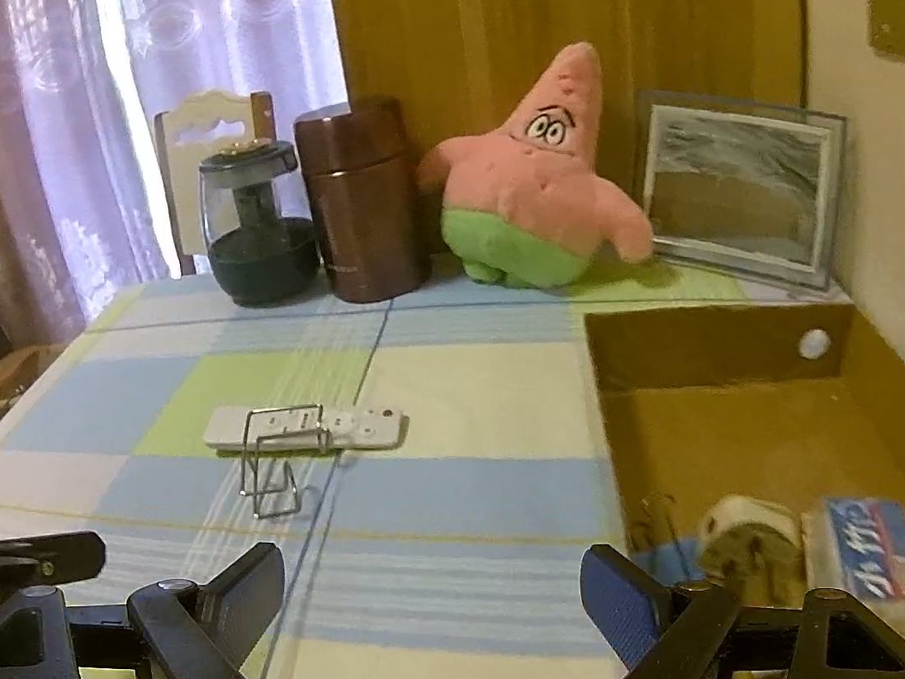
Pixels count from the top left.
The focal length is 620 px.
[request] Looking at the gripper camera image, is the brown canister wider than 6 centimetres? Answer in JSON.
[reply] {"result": true}
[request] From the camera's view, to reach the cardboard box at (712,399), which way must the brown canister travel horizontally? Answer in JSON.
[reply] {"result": "right"}
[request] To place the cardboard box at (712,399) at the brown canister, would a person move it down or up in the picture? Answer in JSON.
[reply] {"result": "up"}
